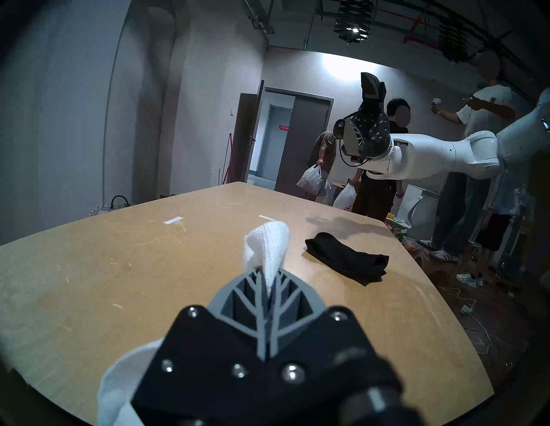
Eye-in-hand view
[INFO] lens-to-point (283, 71) distance: 13.5 ft
[INFO] closer one (point (249, 31), point (291, 87)): Point (249, 31)
[INFO] distance camera to point (420, 124): 12.5 ft
